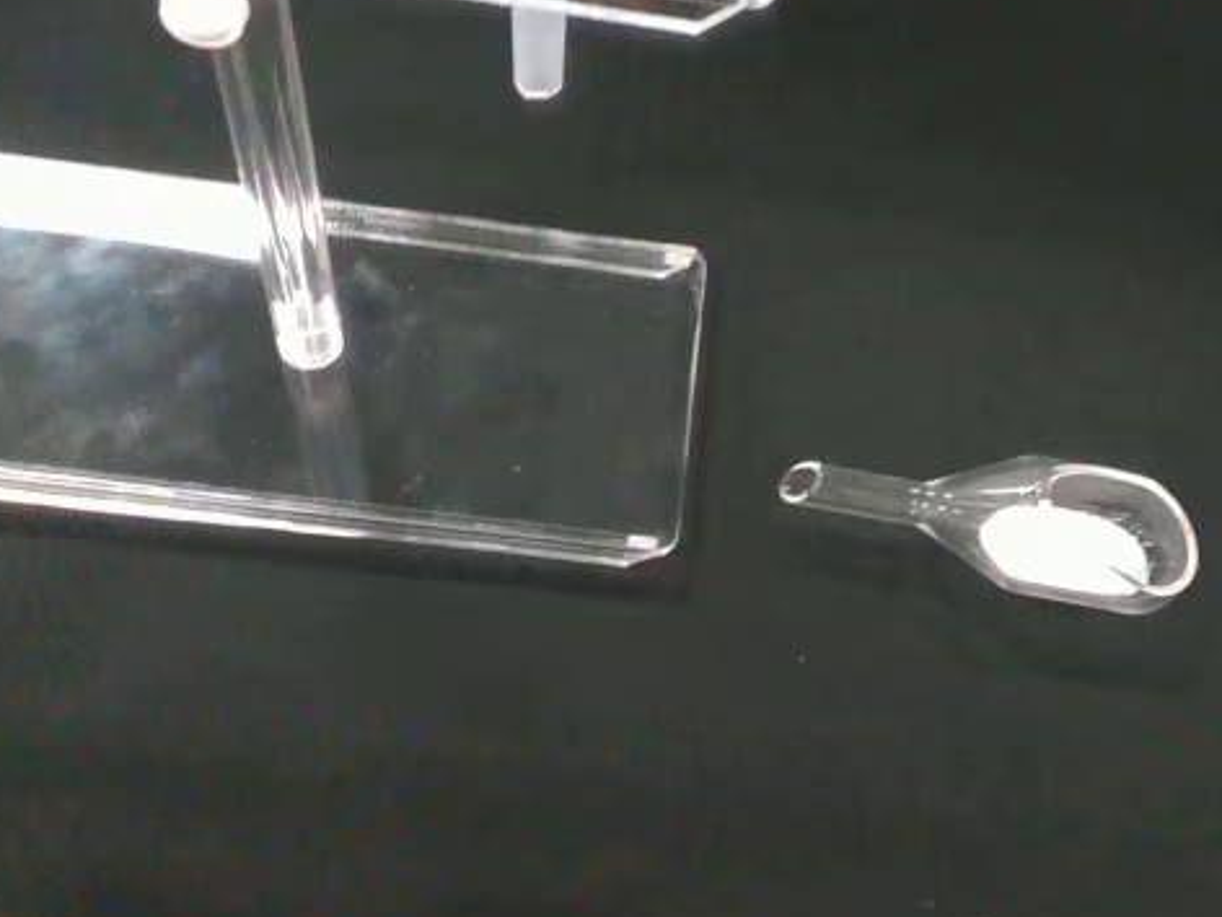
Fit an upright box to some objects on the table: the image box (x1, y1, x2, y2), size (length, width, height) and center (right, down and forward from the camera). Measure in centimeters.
1. glass weighing scoop: [779, 456, 1199, 614]; [10.5, 3.1, 1.9]; [9.7, 1.6, 40.1] cm

